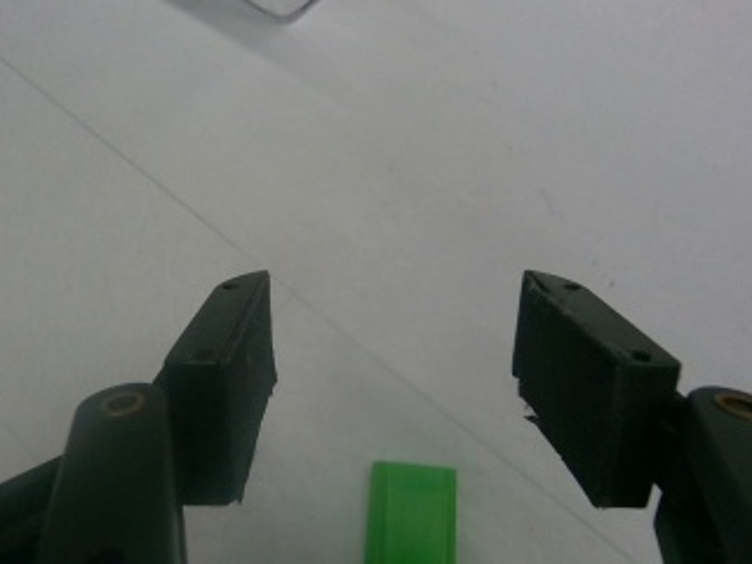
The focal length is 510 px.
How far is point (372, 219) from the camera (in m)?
0.19
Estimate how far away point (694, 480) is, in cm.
6.4
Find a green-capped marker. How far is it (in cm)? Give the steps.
Pixel: (414, 489)
Endpoints: (370, 513), (454, 513)
Span in the image = 454 - 370 = 84 px
True span ≈ 2.3 cm
Depth = focal length × true span / span in the image = 510 × 2.3 / 84 = 14.0 cm
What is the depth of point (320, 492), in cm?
15.4
